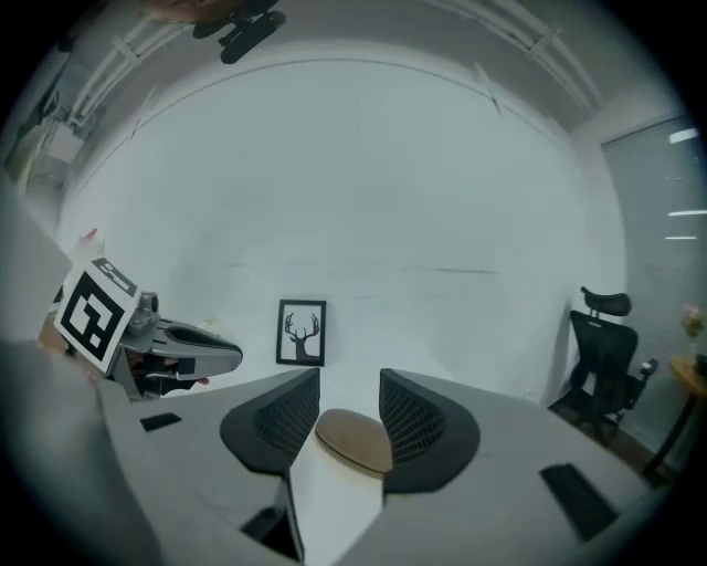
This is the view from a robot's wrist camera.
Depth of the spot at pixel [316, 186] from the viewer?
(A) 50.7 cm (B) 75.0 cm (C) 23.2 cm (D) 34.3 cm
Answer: (A)
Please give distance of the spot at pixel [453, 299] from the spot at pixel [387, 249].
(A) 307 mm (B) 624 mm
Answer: (A)
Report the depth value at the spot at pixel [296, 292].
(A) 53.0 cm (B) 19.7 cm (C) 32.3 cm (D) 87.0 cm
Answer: (A)
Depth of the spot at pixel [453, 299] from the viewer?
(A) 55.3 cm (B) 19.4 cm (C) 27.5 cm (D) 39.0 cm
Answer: (A)
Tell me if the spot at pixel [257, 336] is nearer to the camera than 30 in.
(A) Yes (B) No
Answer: (A)
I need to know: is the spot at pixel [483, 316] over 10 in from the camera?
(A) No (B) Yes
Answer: (B)
